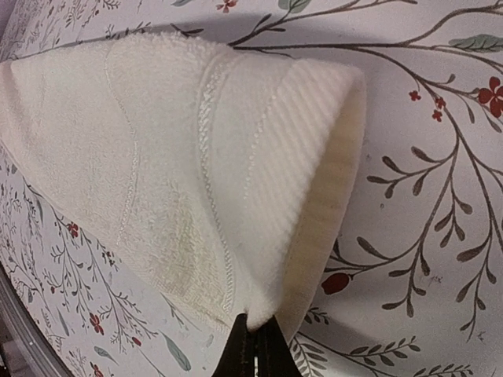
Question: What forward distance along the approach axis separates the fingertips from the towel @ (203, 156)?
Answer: ~4 centimetres.

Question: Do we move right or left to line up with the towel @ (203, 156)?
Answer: Left.

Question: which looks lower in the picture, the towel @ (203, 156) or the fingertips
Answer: The fingertips.

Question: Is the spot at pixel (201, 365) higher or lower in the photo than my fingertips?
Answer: Lower.

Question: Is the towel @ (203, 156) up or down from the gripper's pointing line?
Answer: Up.

